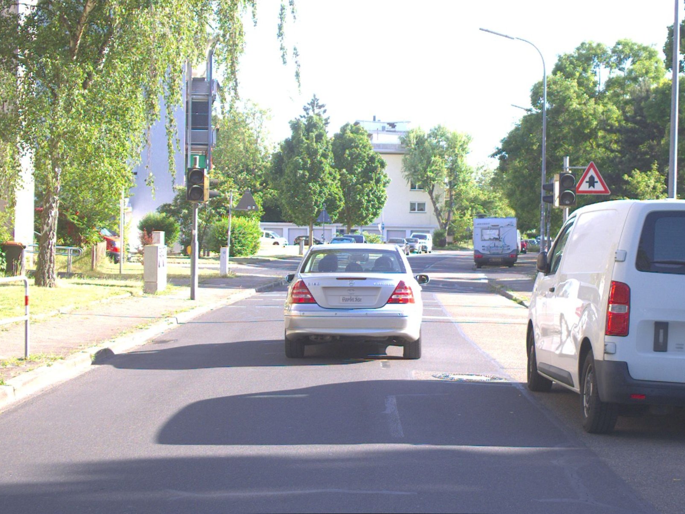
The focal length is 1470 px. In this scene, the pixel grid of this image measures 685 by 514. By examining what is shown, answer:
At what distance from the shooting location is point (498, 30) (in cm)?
5201

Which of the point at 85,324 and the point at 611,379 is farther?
the point at 85,324

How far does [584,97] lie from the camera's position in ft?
241

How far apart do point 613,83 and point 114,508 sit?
232 ft

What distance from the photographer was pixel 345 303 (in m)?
16.9

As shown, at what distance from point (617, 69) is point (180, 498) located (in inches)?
2804

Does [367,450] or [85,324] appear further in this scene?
[85,324]

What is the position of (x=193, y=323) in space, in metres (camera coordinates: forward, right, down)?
(25.65, -2.59, 1.15)

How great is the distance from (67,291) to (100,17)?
567 cm

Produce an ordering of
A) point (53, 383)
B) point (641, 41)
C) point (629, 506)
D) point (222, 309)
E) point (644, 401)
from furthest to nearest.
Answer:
1. point (641, 41)
2. point (222, 309)
3. point (53, 383)
4. point (644, 401)
5. point (629, 506)

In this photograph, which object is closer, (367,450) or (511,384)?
(367,450)

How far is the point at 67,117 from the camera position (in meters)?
29.7

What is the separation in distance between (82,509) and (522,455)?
3513 mm

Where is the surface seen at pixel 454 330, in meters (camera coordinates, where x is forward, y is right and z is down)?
(24.50, 1.87, 1.22)

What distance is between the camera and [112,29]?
33.1 m

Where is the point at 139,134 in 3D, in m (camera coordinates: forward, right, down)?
(31.35, -4.33, -2.60)

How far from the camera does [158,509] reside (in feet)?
26.8

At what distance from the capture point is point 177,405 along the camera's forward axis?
13.3m

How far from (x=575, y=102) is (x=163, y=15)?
48.5 m

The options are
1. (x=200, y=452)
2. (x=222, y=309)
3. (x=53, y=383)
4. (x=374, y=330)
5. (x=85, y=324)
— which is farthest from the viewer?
(x=222, y=309)

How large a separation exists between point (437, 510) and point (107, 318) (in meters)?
16.8

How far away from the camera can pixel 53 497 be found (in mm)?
8627

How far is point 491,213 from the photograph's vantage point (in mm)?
75899
